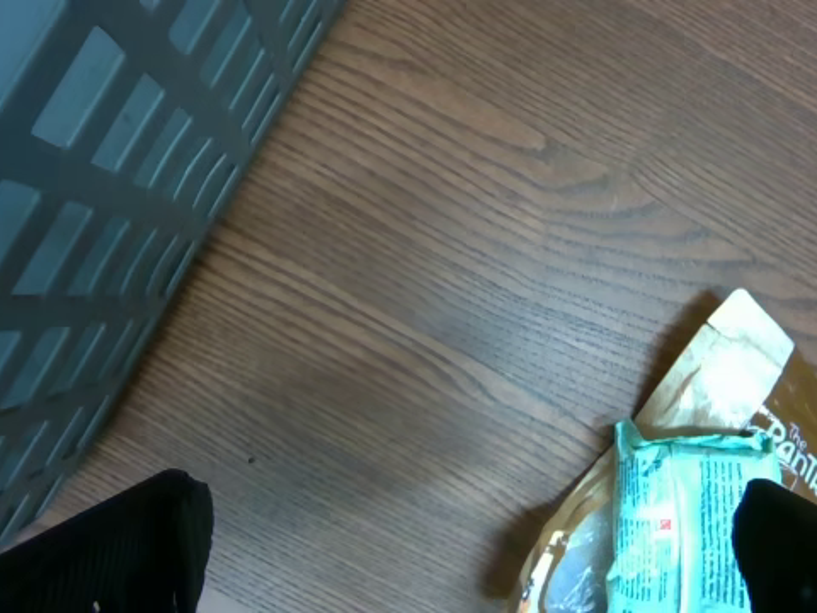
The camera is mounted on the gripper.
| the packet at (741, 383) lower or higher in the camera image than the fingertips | higher |
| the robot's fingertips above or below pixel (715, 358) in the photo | below |
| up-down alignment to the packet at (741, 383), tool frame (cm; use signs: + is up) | -7.8 |
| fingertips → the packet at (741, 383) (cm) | 21.6 |
